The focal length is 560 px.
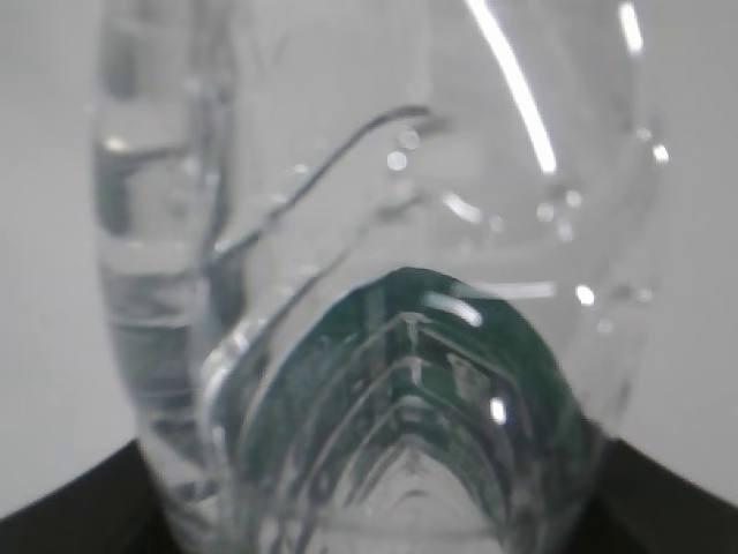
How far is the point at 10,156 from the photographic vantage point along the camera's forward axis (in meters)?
0.379

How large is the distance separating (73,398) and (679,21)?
0.517m

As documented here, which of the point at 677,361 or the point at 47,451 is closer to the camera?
the point at 677,361

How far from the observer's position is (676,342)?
12.85 inches

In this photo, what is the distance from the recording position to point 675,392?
1.061 ft

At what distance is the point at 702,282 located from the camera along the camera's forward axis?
322 mm

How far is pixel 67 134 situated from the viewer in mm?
419

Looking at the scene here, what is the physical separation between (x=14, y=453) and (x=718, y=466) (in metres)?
0.466

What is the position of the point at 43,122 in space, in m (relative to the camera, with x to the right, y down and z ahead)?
(-0.229, -0.093, 0.399)

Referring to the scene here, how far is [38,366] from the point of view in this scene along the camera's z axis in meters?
0.428

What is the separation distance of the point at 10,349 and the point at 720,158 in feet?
1.557

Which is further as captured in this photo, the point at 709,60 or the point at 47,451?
the point at 47,451

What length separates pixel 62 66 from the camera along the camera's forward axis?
40.6cm

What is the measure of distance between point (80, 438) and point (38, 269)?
0.525 feet

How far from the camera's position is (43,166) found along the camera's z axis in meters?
0.404

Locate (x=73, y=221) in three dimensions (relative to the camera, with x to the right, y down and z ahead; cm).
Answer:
(-22.8, -2.7, 43.6)

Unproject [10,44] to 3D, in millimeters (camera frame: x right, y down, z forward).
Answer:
(-232, -136, 366)

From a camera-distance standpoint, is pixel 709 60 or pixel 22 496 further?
pixel 22 496

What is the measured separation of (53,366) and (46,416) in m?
0.039

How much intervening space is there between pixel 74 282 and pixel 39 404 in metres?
0.096

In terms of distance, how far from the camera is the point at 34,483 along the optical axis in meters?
0.443
